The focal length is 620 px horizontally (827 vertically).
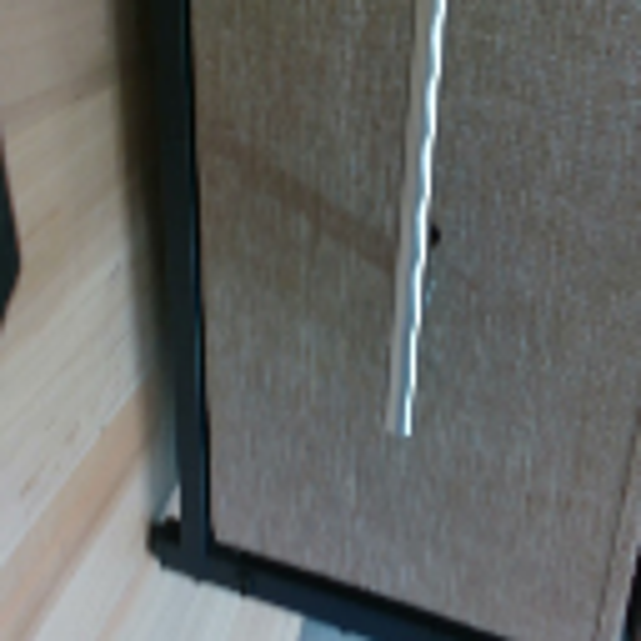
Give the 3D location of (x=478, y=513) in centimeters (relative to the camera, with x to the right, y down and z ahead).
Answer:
(6.9, 6.4, 27.3)

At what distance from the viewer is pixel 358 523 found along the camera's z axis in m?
0.291

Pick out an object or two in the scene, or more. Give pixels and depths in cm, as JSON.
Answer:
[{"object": "brown drawer", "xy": [538, 378], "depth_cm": 24.8}]

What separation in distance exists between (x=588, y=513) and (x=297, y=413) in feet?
0.417

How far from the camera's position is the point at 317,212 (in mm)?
252

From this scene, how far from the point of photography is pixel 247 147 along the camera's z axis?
0.828 ft

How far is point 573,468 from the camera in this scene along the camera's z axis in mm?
256

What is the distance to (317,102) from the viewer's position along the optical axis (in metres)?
0.240

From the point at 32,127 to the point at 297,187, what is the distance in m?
0.097

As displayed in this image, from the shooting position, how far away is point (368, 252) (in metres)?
0.252

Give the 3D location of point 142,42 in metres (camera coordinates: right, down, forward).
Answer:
(-0.077, -0.089, 0.269)

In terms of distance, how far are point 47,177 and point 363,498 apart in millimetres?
167

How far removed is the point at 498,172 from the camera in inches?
9.03

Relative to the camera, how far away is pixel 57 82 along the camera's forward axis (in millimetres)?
224

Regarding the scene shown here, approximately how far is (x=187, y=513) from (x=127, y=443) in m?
0.042
